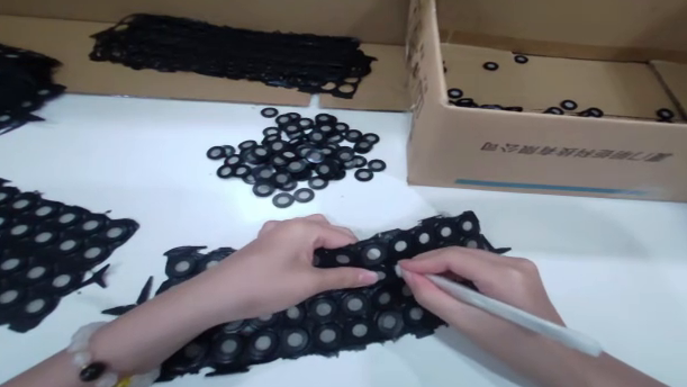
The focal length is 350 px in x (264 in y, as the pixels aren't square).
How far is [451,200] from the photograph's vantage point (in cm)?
33.7

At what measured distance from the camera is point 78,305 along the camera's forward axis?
0.30 m

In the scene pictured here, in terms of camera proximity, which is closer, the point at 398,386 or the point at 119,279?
the point at 398,386

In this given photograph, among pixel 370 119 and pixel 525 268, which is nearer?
pixel 525 268

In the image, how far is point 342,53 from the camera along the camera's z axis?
0.45 metres

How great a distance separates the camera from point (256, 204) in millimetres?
339

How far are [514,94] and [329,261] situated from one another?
0.34 m

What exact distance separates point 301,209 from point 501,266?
18.6 cm

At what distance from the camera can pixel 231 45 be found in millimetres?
437

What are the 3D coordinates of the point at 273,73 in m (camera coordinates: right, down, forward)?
(-0.085, -0.198, 0.427)

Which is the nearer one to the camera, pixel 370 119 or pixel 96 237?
pixel 96 237

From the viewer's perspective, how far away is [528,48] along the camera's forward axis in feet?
1.37

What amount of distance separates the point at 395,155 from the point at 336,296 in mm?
185

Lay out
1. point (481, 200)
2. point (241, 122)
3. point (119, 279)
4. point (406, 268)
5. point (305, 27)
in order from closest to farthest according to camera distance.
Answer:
point (406, 268)
point (119, 279)
point (481, 200)
point (241, 122)
point (305, 27)

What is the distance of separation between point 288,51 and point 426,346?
0.44m

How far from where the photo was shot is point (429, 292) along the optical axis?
0.24m

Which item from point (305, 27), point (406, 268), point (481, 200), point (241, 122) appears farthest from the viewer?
point (305, 27)

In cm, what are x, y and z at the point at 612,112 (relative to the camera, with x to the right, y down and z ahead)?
(33.2, -13.0, 38.0)

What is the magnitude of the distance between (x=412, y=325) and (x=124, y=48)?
501mm

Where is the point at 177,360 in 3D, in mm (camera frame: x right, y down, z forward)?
(-107, 144, 274)

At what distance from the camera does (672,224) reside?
1.056 ft

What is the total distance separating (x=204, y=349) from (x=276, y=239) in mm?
115

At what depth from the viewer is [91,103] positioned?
0.40m
